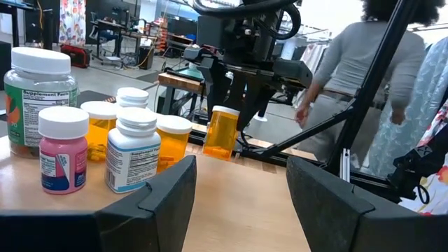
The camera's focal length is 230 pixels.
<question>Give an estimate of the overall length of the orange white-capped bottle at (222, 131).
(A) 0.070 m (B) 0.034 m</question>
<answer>A</answer>
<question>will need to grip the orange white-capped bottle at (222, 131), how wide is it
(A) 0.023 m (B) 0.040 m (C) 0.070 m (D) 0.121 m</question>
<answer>B</answer>
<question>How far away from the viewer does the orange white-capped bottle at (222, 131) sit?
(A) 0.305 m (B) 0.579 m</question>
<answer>A</answer>
